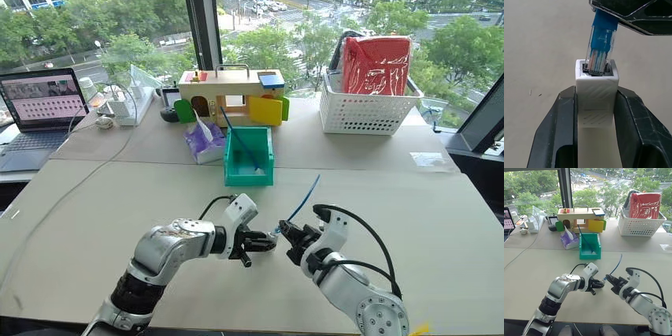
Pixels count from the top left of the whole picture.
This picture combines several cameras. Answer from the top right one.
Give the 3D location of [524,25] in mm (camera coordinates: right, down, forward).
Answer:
(-43, -40, 123)

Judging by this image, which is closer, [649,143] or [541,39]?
[649,143]

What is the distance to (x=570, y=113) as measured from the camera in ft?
0.233

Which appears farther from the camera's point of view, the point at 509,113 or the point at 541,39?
the point at 541,39

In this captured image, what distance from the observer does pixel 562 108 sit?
2.90 inches

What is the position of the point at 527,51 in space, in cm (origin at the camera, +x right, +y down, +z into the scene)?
(-3.8, -2.0, 11.7)

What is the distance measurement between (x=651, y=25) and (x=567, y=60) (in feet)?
0.222

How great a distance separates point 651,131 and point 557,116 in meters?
0.034

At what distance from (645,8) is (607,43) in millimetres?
20

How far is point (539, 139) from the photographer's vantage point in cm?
6.4

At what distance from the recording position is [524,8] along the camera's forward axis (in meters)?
0.129

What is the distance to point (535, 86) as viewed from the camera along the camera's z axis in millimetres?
109

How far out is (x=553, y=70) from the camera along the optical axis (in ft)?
0.386

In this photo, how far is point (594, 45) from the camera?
0.081 metres

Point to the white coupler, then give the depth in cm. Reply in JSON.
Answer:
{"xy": [597, 95], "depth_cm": 9.0}

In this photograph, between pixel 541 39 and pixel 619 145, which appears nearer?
pixel 619 145

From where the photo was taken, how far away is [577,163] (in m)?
0.063
